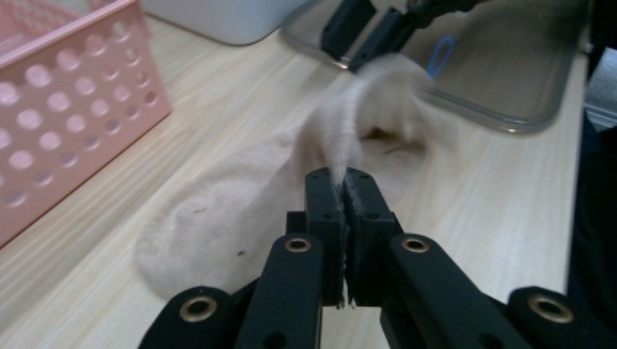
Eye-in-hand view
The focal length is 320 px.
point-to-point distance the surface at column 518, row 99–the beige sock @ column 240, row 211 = 8.7 inches.
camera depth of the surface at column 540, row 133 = 8.7 inches.
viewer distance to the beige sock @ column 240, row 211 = 7.2 inches.
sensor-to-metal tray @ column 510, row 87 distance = 9.7 inches.
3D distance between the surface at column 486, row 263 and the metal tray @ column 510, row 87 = 6.1 inches.
